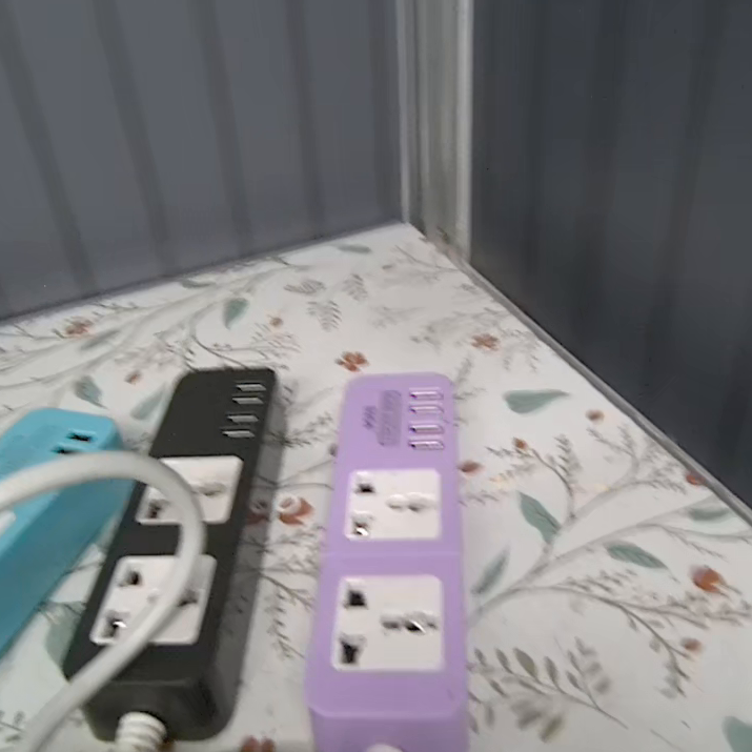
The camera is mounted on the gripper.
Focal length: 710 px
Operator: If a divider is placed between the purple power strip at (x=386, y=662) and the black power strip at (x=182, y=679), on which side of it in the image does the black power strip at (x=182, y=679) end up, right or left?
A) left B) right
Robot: A) left
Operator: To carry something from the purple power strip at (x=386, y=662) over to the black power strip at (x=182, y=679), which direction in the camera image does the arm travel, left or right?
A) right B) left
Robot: B) left
